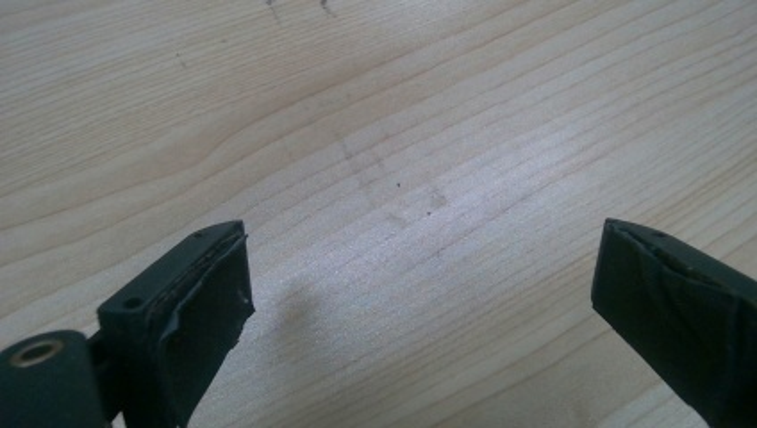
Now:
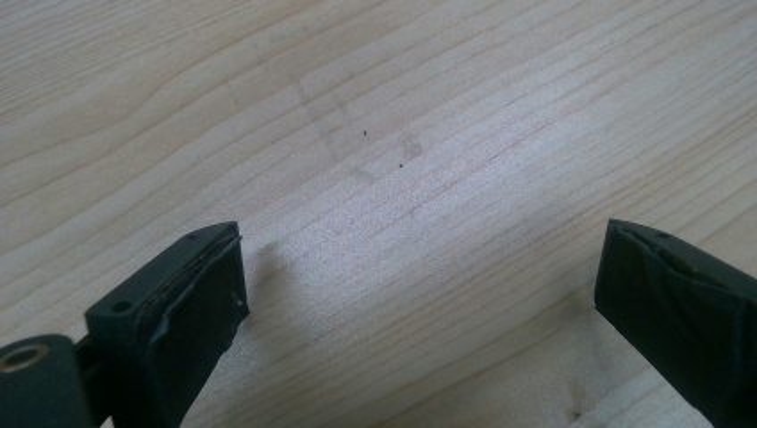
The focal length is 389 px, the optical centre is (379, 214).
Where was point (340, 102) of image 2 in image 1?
[377, 158]
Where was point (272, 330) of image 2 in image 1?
[317, 352]
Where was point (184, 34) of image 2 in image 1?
[247, 97]
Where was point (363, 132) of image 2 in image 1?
[397, 184]
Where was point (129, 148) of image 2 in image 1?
[197, 190]
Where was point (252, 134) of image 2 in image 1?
[303, 182]
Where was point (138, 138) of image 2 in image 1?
[205, 182]
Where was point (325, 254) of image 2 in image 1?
[364, 286]
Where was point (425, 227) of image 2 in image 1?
[449, 266]
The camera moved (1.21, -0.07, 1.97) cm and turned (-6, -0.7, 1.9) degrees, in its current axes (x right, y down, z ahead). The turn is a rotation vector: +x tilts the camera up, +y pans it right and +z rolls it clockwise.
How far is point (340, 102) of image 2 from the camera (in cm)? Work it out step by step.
In image 1: (377, 158)
Lens distortion: small
Corrected for the turn = (377, 158) rotated by (6, 0.7, -1.9) degrees = (379, 116)
Disparity in x = 379 - 340 = 39 px
Pixels from centre = 379 - 379 = 0 px
Depth = (focal length · move right - pixels from centre · move ahead) / disparity = (389 · 1.21 - 0 · 1.97) / 39 = (470.69 - 0) / 39 = 470.69 / 39 = 12.1 cm
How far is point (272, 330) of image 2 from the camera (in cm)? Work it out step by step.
In image 1: (317, 352)
Lens distortion: small
Corrected for the turn = (317, 352) rotated by (6, 0.7, -1.9) degrees = (327, 309)
Disparity in x = 327 - 272 = 55 px
Pixels from centre = 327 - 379 = -52 px
Depth = (focal length · move right - pixels from centre · move ahead) / disparity = (389 · 1.21 - (-52) · 1.97) / 55 = (470.69 - (-102.44)) / 55 = 573.13 / 55 = 10.4 cm
